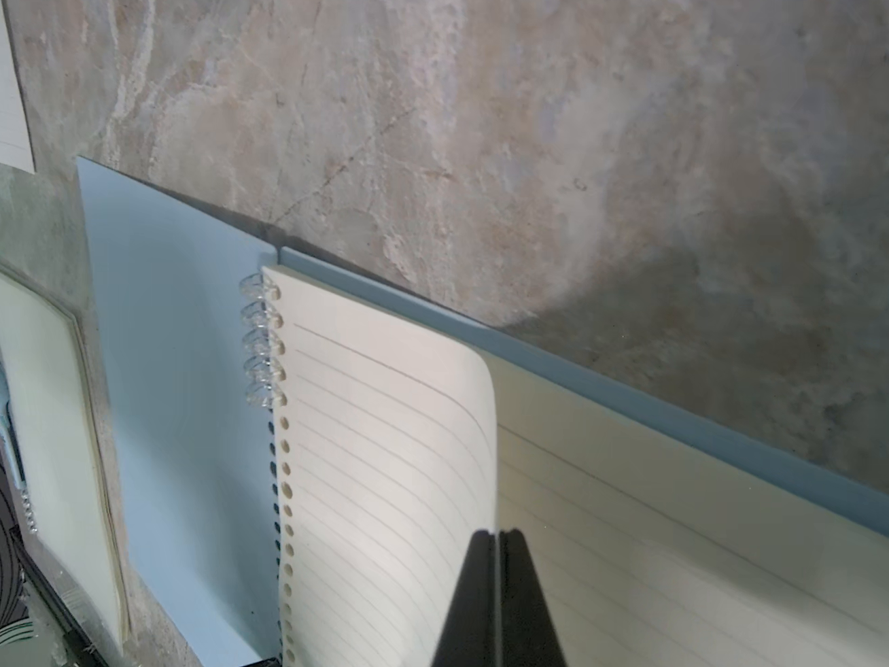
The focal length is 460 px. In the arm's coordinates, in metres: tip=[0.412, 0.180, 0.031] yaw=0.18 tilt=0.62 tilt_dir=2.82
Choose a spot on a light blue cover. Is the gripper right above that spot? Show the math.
Light blue cover: at (171, 259)
Where the gripper would land: (538, 497)
Gap right in the image ≈ -0.176 m
Gap up in the image ≈ 0.046 m
Image right, in the arm's axes = (cos(yaw), sin(yaw)) = (cos(0.18), sin(0.18)) = (0.984, 0.179)
Image up, in the arm's axes = (-sin(yaw), cos(yaw)) = (-0.179, 0.984)
Move = gap right * image right + gap up * image up = -0.176 * (0.984, 0.179) + 0.046 * (-0.179, 0.984) = (-0.181, 0.014) m
New position = tip + move = (0.412, 0.180) + (-0.181, 0.014) = (0.231, 0.194) m
Distance to move = sqrt((-0.181)^2 + 0.014^2) = 0.182 m
Lined up (within 0.02 m)? 0.182 >= 0.02, so no
